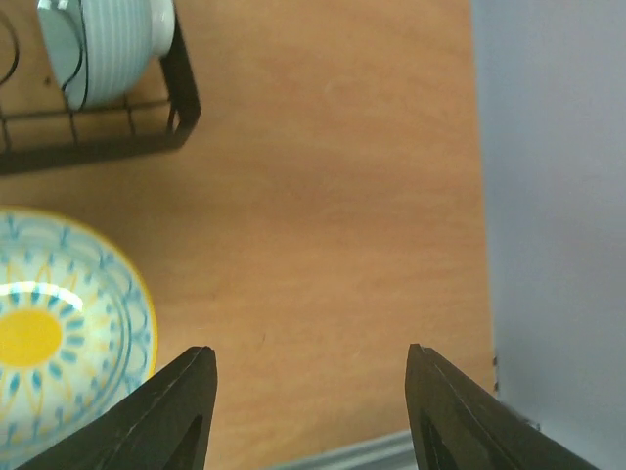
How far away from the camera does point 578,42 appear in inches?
16.61

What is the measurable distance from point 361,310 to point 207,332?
144mm

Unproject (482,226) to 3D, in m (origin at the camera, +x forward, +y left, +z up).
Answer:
(0.463, -0.208, 0.007)

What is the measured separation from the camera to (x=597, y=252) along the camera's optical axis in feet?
1.312

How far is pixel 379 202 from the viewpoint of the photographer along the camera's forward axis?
39.0 centimetres

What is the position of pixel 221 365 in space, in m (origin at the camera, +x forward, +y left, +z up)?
(0.297, 0.069, -0.103)

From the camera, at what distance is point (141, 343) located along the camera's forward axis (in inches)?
7.80

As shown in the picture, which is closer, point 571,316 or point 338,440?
point 338,440

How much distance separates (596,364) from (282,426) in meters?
0.335

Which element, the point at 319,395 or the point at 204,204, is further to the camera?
the point at 319,395

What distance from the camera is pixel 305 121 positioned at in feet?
1.180

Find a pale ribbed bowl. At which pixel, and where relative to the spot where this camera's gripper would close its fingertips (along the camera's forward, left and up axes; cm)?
(108, 49), offset (10.3, 10.6, 12.9)

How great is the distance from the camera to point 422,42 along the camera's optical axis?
0.449m

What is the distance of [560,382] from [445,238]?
209mm

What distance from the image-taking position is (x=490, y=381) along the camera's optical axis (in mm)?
438

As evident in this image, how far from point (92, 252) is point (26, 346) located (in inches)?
2.52

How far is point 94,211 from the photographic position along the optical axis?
10.55 inches
